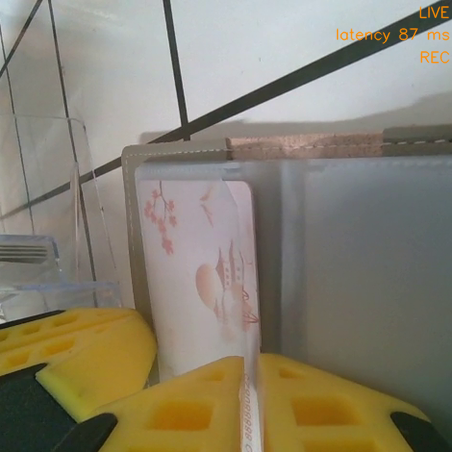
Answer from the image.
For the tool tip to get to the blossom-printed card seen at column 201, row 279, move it 14 millimetres to the left, 14 millimetres up and 21 millimetres forward.
